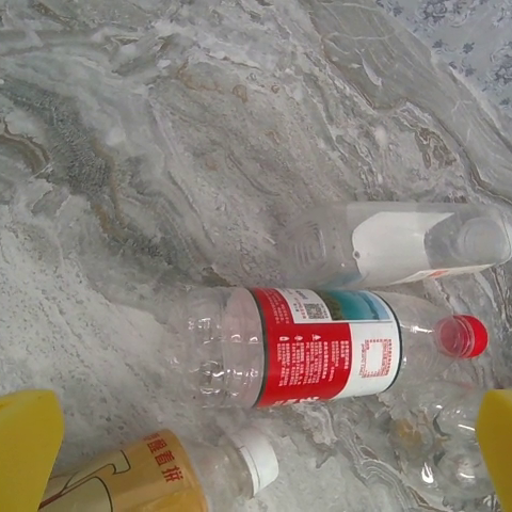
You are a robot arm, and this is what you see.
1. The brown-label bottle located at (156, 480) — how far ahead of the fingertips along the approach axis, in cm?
4.7 centimeters
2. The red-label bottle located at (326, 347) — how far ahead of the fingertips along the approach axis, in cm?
11.3 centimeters
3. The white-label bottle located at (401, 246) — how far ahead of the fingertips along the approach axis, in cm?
18.6 centimeters
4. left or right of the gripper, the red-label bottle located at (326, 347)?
right
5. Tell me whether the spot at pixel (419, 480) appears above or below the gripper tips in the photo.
below
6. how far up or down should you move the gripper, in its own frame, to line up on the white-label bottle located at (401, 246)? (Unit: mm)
down: 42 millimeters
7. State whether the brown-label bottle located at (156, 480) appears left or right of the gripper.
left
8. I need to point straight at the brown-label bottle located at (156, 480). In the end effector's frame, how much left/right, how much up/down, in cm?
left: 4.6 centimeters; down: 8.7 centimeters
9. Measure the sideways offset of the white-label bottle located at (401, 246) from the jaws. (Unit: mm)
right: 89 millimeters
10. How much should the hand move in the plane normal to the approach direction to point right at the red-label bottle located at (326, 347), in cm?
right: 3.2 centimeters; down: 6.9 centimeters
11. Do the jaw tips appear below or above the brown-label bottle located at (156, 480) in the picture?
above
